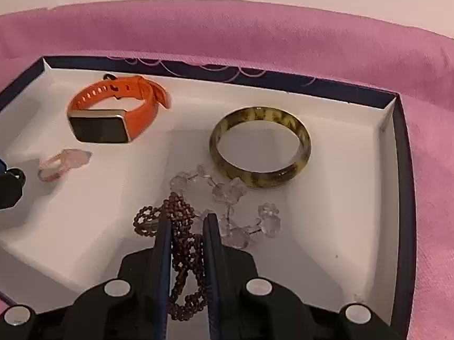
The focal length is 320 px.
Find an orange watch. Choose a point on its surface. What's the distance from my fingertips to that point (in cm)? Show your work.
Where the fingertips would meet: pixel (186, 236), depth: about 12.9 cm
Orange watch: pixel (110, 126), depth: about 20.7 cm
Ahead = object depth - fingertip depth = 20.7 - 12.9 = 7.8 cm
Right of the fingertips: about -4.9 cm
Down from the fingertips: about -5.0 cm
Total distance = sqrt(ahead^2 + right^2 + down^2) = sqrt(7.8^2 + (-4.9)^2 + (-5.0)^2) = 10.5 cm
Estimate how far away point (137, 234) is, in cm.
16.6
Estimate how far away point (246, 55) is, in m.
0.277
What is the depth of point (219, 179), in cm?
18.0
